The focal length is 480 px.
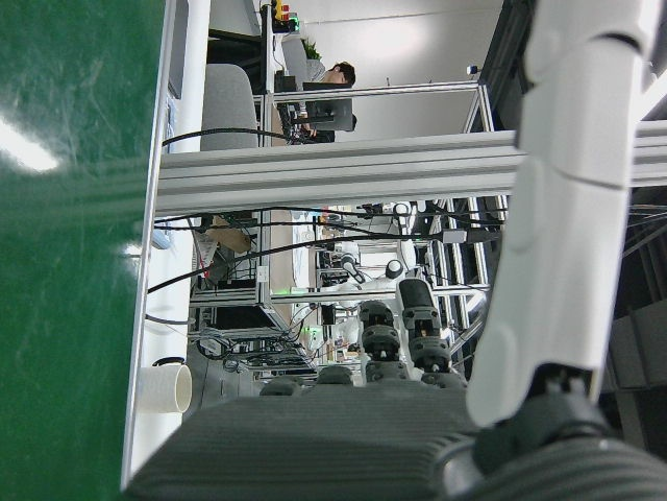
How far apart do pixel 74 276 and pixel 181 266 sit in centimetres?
85.2

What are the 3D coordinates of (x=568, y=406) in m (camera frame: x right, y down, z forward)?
(0.033, 0.021, 0.068)

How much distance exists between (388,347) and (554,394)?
6.09 inches

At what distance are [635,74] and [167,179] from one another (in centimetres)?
46.8

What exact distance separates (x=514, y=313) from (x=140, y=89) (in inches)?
11.78

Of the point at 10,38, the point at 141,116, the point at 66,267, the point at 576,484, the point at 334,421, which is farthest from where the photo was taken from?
the point at 141,116

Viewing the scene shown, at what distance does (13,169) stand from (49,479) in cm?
12.4

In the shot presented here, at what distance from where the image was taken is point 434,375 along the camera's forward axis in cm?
19.6

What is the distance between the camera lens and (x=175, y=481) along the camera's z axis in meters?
0.079

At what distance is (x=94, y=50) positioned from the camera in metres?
0.247

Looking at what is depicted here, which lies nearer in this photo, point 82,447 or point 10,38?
point 10,38

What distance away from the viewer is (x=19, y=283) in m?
0.180

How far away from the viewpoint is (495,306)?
0.078 m

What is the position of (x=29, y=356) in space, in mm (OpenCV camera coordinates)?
(-117, 39, 184)

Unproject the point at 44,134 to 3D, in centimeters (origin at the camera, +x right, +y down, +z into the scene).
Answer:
(-12.1, -5.0, 20.0)

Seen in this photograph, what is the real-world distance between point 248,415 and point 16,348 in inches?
5.17

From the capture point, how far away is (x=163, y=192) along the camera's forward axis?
1.582ft

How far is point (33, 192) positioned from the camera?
19.1 cm

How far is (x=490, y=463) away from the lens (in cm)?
7.4

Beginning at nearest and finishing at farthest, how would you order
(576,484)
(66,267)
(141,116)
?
1. (576,484)
2. (66,267)
3. (141,116)

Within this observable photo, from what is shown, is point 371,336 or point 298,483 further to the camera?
point 371,336

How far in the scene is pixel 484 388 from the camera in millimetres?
77
